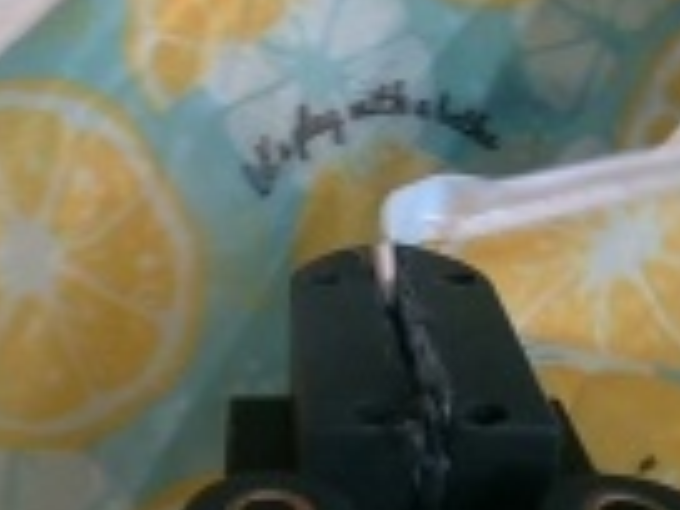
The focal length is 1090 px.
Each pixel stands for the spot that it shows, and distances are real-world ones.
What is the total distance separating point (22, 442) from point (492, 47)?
10.5 centimetres

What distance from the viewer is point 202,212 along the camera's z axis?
0.16m

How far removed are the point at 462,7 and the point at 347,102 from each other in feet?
0.10

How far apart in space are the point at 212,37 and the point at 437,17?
1.64 inches

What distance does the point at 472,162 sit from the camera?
185mm

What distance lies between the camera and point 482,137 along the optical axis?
187 millimetres

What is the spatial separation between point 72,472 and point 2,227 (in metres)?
0.04

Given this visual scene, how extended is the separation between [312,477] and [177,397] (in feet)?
0.26

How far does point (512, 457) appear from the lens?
82mm

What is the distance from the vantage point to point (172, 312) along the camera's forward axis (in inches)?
6.14

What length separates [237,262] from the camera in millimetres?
163

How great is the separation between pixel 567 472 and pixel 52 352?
83 millimetres

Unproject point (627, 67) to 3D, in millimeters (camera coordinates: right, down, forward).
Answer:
(51, -34, 199)

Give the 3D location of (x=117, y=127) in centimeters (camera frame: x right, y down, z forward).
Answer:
(-3.3, -1.9, 15.9)

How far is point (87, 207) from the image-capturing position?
0.15 meters

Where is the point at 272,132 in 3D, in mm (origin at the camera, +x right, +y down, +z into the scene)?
(-11, -19, 172)

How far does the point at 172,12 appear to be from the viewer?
0.17m

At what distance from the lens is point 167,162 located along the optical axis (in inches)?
6.37
